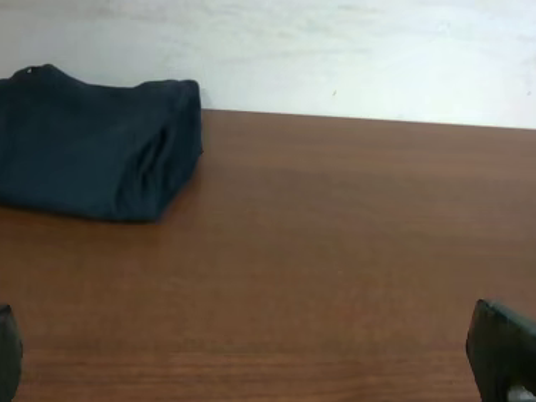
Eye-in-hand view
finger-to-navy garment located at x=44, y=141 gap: 0.379 meters
